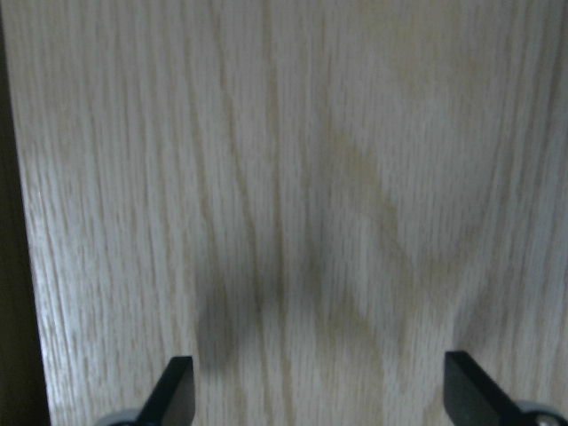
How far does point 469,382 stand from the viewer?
124 mm

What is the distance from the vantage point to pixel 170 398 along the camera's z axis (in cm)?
11.9

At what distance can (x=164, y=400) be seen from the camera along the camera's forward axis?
116 mm

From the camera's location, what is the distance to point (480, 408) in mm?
117
